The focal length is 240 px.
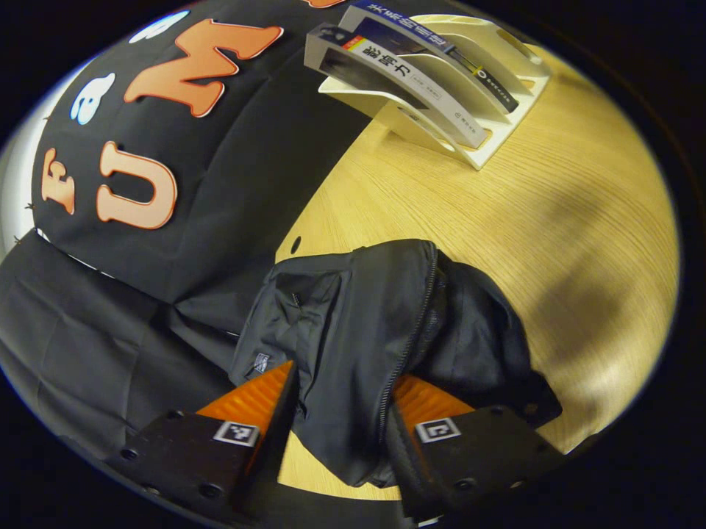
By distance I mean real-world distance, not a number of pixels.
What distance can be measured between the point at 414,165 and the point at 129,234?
87.5cm

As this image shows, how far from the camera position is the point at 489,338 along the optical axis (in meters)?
0.119

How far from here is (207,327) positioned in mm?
812

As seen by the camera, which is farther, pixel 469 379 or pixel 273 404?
pixel 469 379

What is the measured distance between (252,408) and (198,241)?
0.761 meters

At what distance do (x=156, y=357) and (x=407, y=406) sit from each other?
3.084ft

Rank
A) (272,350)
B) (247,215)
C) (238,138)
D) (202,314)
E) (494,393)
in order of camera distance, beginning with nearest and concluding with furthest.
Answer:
(494,393)
(272,350)
(238,138)
(247,215)
(202,314)

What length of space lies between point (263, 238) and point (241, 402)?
72.1 cm

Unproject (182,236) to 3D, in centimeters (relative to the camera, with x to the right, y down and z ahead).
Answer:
(-55.1, -11.1, 61.7)

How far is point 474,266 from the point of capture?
0.189 metres

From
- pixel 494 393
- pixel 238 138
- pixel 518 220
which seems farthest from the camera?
pixel 238 138

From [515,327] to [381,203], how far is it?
286mm

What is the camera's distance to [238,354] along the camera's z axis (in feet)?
1.187

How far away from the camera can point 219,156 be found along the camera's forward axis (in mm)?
486

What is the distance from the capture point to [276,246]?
774 millimetres

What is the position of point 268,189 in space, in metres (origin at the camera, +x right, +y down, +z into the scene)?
(-0.237, -0.247, 0.614)

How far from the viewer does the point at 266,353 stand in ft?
1.122

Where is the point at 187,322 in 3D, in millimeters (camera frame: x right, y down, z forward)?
(-681, 277, 770)

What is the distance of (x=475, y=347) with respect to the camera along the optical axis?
121 mm

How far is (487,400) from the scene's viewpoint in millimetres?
100

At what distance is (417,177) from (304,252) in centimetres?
34.0

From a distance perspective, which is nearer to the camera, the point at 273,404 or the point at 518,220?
the point at 273,404

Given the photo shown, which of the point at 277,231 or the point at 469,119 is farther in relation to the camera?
the point at 277,231
